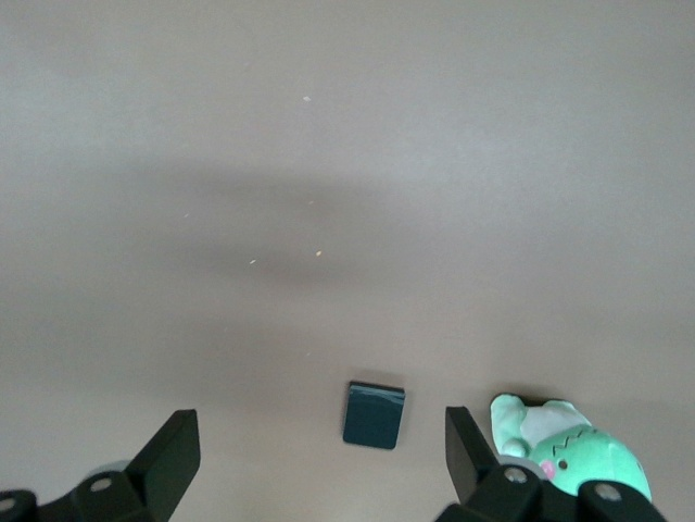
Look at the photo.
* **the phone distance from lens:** 0.540 meters
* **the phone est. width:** 0.074 meters
